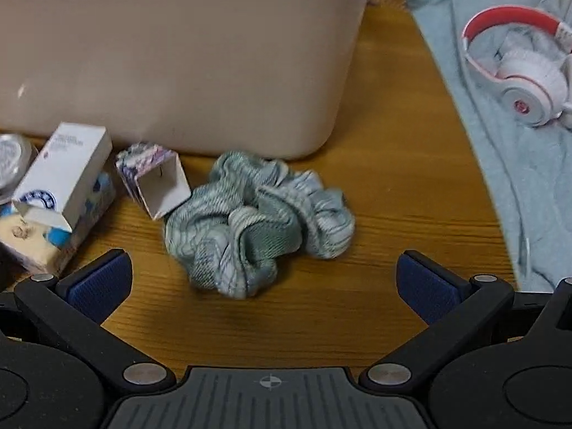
Would you be wrong to say the small patterned open box at (x=156, y=181) is in neither the centre nor the right of the picture?
A. yes
B. no
Answer:
B
Imagine arms parked at each side of the frame. Which arm, left or right, would need to stretch more to reach the beige plastic bin at (x=152, y=55)?
A. right
B. left
Answer:
A
